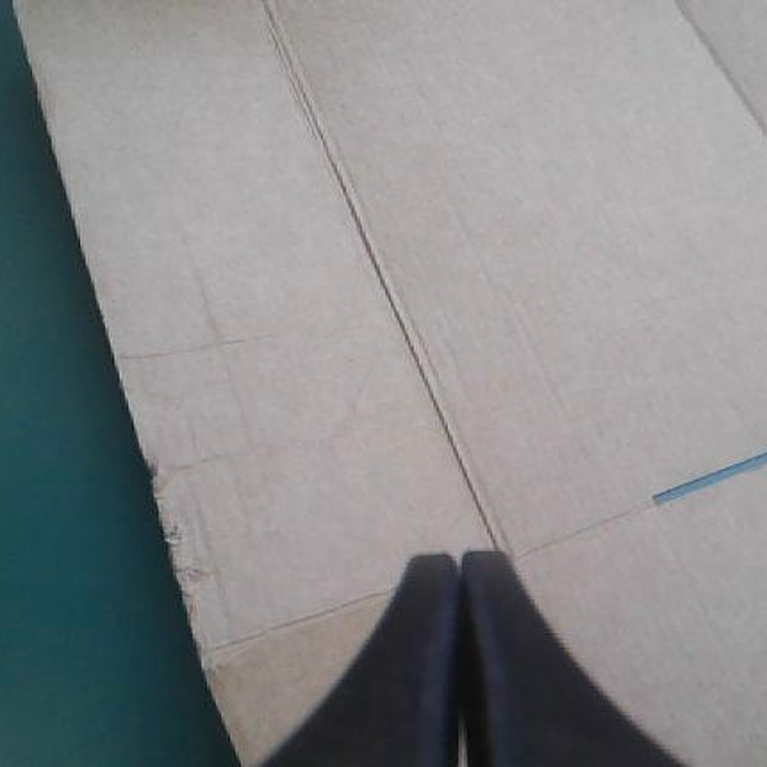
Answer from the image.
Query: Should the end effector go left or right so it's aligned with the board at pixel <603, 270>?
Result: right
Query: How much more forward travel do the fingers need to be level with the board at pixel <603, 270>? A rough figure will do. Write numbers in words.
Result: twenty-three centimetres
